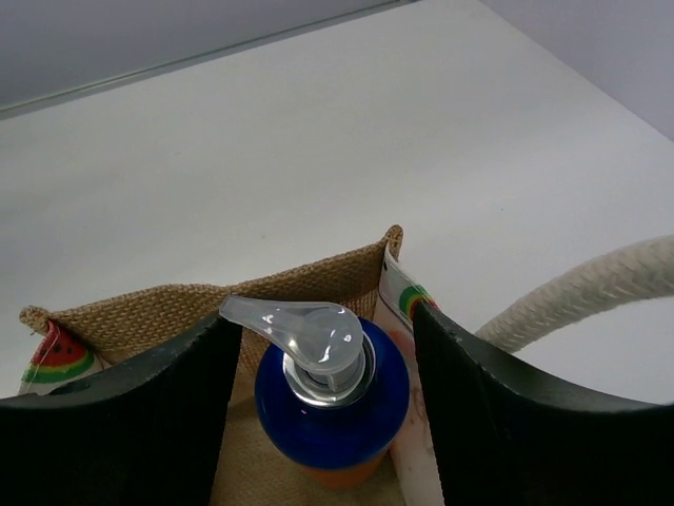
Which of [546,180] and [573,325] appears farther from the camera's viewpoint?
[546,180]

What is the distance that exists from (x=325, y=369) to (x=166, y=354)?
0.138 feet

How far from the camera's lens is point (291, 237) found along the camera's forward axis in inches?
13.62

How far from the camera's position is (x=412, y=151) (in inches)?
15.73

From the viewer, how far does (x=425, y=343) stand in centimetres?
13.5

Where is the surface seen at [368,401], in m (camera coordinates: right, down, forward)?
(0.010, 0.048, 0.137)

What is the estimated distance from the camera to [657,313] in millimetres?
301

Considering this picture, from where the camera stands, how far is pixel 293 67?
0.479 meters

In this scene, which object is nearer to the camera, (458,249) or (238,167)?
(458,249)

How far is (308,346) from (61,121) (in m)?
0.458

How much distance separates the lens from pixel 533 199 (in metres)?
0.363

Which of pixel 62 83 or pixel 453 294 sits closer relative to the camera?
pixel 453 294

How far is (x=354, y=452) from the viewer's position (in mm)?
134

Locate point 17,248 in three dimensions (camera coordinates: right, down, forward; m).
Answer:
(-0.270, -0.007, 0.344)

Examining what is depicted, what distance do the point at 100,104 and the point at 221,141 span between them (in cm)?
15.7

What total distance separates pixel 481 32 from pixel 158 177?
0.426 metres

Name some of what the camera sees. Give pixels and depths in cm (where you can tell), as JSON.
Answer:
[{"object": "cream rope handle", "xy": [590, 290]}, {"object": "bag", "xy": [305, 285], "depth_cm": 15.8}]

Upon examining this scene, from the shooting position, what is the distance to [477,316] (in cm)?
30.4
